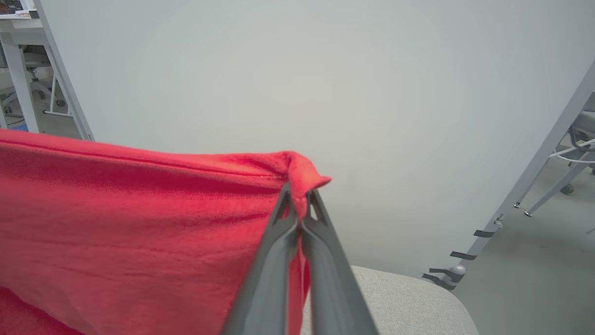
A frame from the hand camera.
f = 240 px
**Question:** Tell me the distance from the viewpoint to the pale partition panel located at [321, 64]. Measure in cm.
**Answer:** Somewhere near 46.4 centimeters.

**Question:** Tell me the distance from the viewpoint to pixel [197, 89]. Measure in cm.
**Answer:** Somewhere near 55.6 centimeters.

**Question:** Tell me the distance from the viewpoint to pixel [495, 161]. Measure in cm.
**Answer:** Somewhere near 48.9 centimeters.

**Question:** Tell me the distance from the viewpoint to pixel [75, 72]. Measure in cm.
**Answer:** Somewhere near 60.5 centimeters.

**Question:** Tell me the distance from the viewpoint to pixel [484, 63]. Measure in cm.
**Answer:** Somewhere near 40.5 centimeters.

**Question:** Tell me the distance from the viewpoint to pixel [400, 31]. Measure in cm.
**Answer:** Somewhere near 40.7 centimeters.

